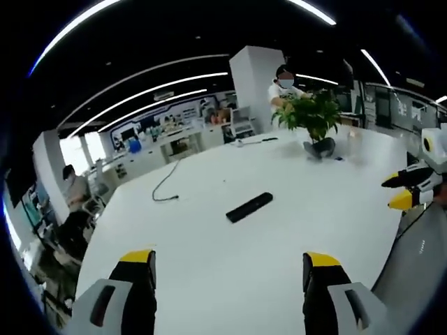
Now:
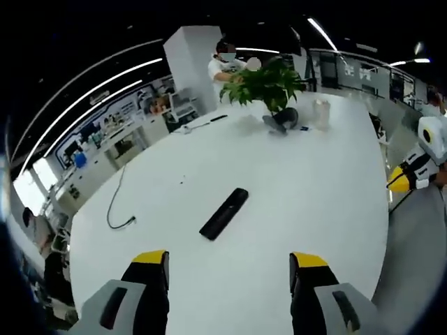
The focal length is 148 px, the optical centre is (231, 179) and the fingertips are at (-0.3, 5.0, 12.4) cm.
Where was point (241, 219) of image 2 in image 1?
[262, 213]
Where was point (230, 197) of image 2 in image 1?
[258, 197]
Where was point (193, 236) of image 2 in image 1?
[219, 218]
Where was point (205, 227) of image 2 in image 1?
[231, 212]
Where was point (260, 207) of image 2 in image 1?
[281, 210]
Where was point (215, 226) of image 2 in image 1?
[239, 213]
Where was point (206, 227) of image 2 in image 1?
[232, 212]
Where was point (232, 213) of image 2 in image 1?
[255, 207]
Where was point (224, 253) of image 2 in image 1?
[242, 236]
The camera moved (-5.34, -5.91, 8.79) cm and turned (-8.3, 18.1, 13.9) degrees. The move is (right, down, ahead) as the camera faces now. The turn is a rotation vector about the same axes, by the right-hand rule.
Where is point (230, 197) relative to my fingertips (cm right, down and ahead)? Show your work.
In image 1: (258, 197)
Lens distortion: small
With the camera's turn undone = (258, 197) rotated by (8.3, -18.1, -13.9) degrees = (212, 174)
Disparity in y = 174 - 197 = -23 px
Pixels from centre = 174 - 179 = -5 px
Depth = (focal length × move down - pixels from centre × move ahead) / disparity = (148 × (-5.91) - (-5) × 8.79) / (-23) = (-874.68 - (-43.95)) / (-23) = -830.73 / (-23) = 36.1 cm
Right of the camera ≈ -0.1 cm
Down from the camera ≈ 4.3 cm
Offset = (right, down, depth) - fingertips = (-0.1, 4.3, 36.1) - (-0.3, 5.0, 12.4) = (0.2, -0.7, 23.7) cm
Between the fingers? no
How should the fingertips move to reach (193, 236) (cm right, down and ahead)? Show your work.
In image 1: (219, 218)
Lens distortion: too large to triangulate
Depth ≈ 31.0 cm
Right of the camera ≈ -8.5 cm
Down from the camera ≈ 13.0 cm
Offset = (right, down, depth) - fingertips = (-8.5, 13.0, 31.0) - (-0.3, 5.0, 12.4) = (-8.2, 8.0, 18.6) cm
Between the fingers? no
